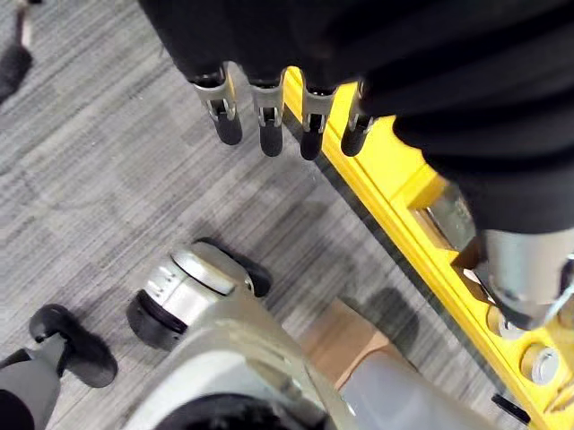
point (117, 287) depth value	22.4in
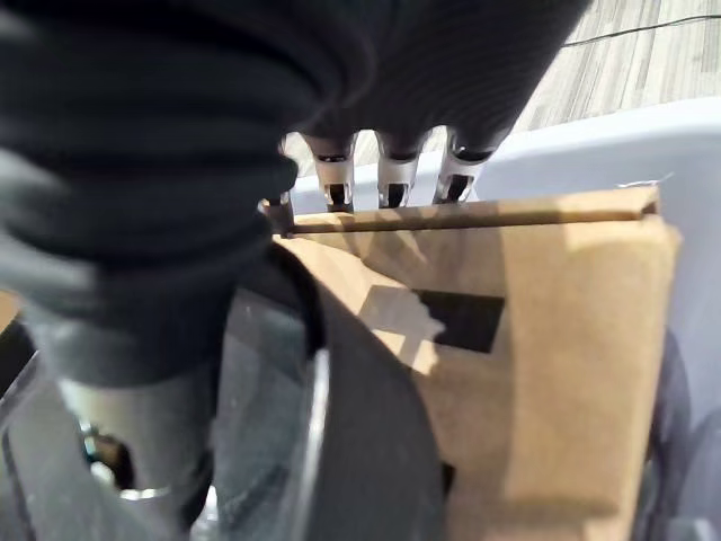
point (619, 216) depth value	3.4in
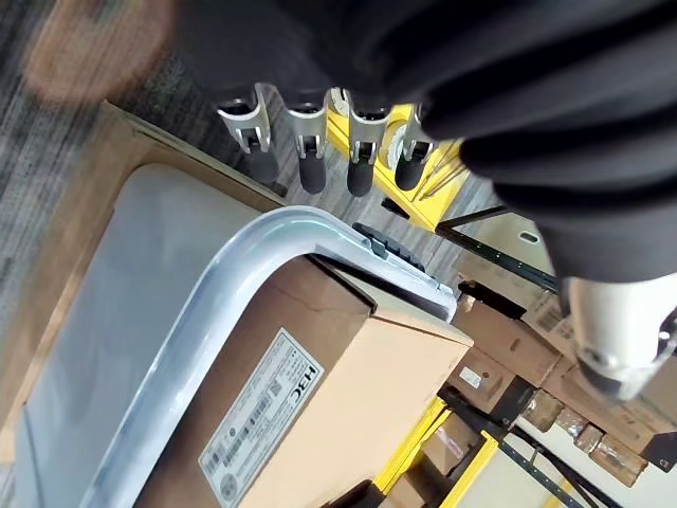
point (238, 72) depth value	3.1in
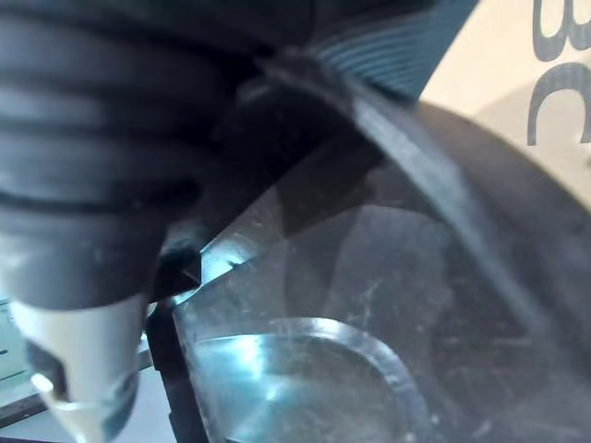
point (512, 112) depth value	9.9in
